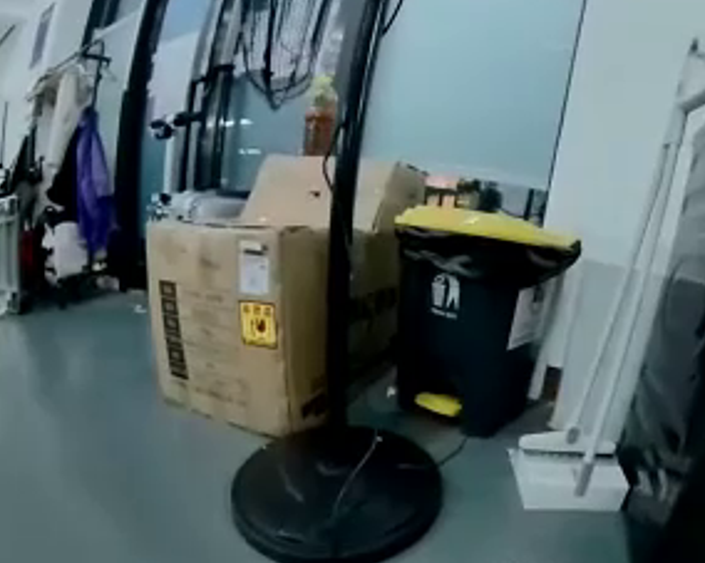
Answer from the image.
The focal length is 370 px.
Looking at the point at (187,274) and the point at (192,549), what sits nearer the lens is the point at (192,549).
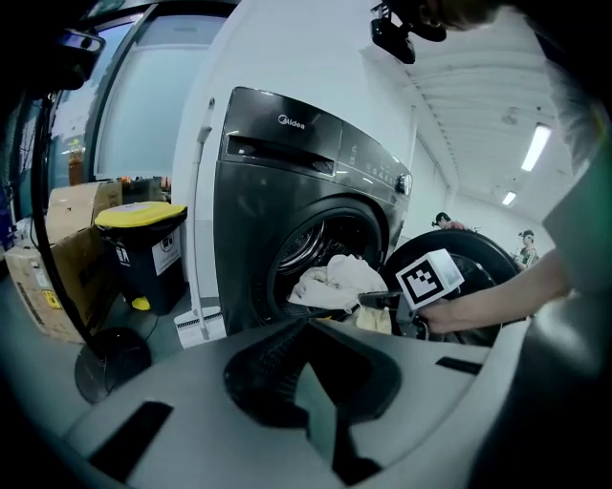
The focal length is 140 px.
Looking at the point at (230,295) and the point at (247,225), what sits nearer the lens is the point at (247,225).
